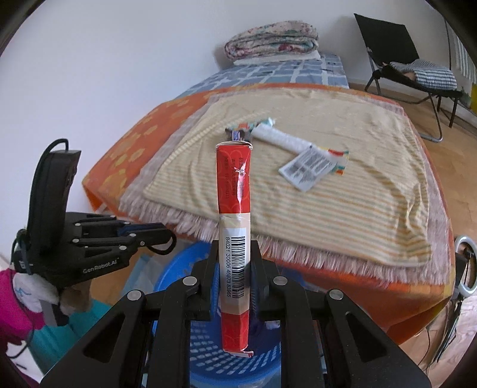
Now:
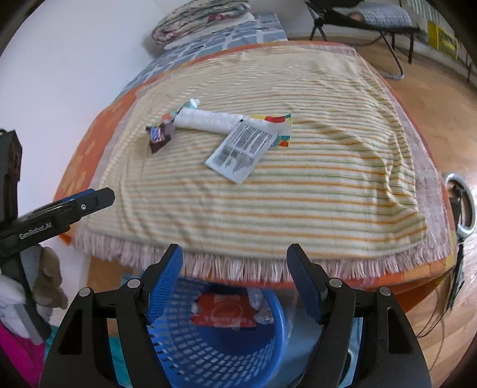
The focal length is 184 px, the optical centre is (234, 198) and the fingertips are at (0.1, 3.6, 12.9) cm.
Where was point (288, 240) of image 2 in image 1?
[333, 238]
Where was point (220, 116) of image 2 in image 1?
[294, 139]
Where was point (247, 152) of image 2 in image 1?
[312, 171]
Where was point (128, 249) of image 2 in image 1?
[189, 220]
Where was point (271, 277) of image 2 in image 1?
[315, 263]
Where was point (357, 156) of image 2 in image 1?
[389, 193]
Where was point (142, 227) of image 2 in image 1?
[209, 205]
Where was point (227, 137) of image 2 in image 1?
[297, 156]
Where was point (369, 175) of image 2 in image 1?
[395, 208]
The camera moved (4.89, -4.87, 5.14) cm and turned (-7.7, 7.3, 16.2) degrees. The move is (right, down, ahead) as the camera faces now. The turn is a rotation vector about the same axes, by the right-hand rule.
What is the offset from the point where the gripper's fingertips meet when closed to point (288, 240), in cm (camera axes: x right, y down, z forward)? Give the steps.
In image 1: (333, 238)
Lens distortion: noticeable, but triangulation still works here
Corrected for the turn = (333, 238) rotated by (7.7, -7.3, -16.2) degrees = (307, 188)
Disparity in y = 188 - 240 = -52 px
Pixels from centre = 188 - 198 = -10 px
Depth = (focal length * move down - pixels from centre * move ahead) / disparity = (184 * (-4.87) - (-10) * 5.14) / (-52) = (-896.08 - (-51.4)) / (-52) = -844.68 / (-52) = 16.2 cm
Right of the camera: about 5.0 cm
Down from the camera: about 3.9 cm
Offset = (right, down, depth) - fingertips = (5.0, 3.9, 16.2) - (0.1, 3.6, 12.9) = (4.9, 0.3, 3.3) cm
Between the fingers? no
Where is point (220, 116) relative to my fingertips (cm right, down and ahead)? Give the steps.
In image 1: (294, 139)
Lens distortion: too large to triangulate
Estimated depth: about 24.4 cm
Right of the camera: about -2.0 cm
Down from the camera: about -11.7 cm
Offset = (right, down, depth) - fingertips = (-2.0, -11.7, 24.4) - (0.1, 3.6, 12.9) = (-2.1, -15.3, 11.5) cm
Between the fingers? no
